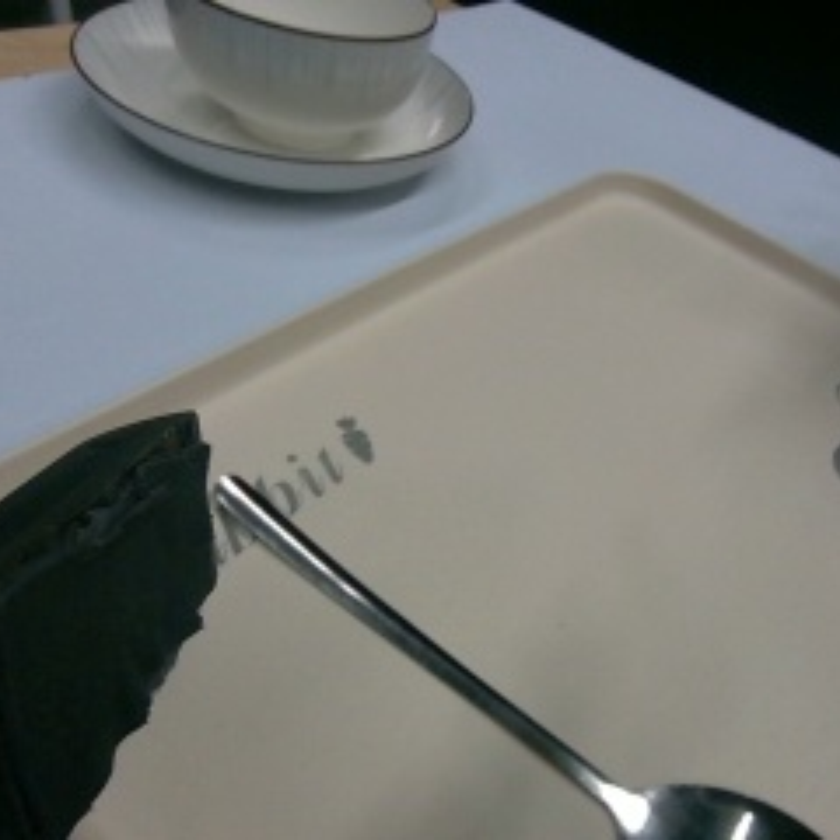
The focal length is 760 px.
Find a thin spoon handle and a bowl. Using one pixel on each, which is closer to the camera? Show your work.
Thin spoon handle: at (243, 502), depth ≈ 21.5 cm
Bowl: at (309, 64), depth ≈ 29.9 cm
Compare the depths: 21.5 < 29.9
Answer: thin spoon handle
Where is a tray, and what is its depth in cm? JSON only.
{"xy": [603, 432], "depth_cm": 27.3}
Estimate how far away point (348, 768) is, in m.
0.17
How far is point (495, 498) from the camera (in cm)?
23.9
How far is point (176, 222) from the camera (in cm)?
30.6
